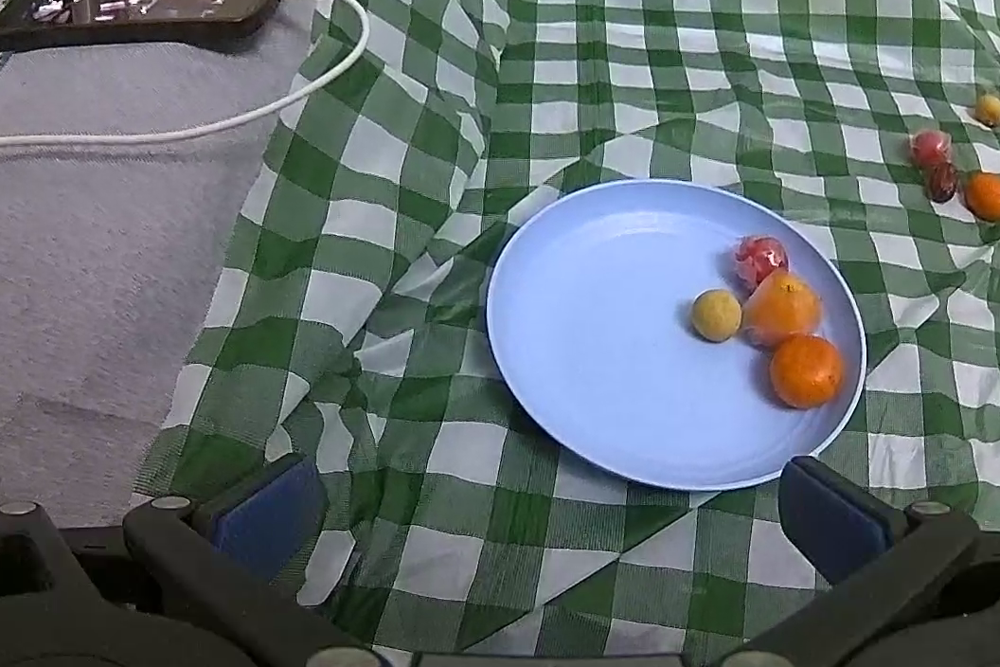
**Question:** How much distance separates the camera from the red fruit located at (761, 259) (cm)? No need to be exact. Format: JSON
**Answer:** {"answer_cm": 38}

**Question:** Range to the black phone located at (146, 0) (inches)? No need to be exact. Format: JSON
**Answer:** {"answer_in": 11}

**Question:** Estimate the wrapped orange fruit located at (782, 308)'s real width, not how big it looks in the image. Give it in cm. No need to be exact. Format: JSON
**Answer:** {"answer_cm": 4}

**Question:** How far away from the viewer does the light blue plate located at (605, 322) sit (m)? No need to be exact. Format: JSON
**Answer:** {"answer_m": 0.38}

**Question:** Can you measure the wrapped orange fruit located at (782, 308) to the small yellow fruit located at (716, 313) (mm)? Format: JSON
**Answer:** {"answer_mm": 35}

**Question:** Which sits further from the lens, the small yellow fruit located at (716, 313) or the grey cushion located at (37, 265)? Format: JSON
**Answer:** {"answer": "small yellow fruit"}

